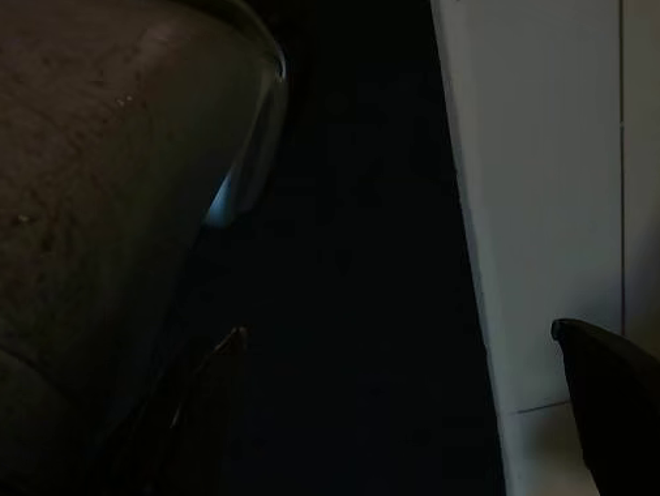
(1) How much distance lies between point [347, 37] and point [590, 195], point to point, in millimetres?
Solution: 353 mm
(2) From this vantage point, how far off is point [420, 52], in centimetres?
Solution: 57.5 cm
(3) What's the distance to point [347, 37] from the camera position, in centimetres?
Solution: 56.5 cm
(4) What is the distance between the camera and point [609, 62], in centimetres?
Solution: 58.9 cm
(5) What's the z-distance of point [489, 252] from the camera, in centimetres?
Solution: 65.8 cm
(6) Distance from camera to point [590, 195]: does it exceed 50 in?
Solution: no
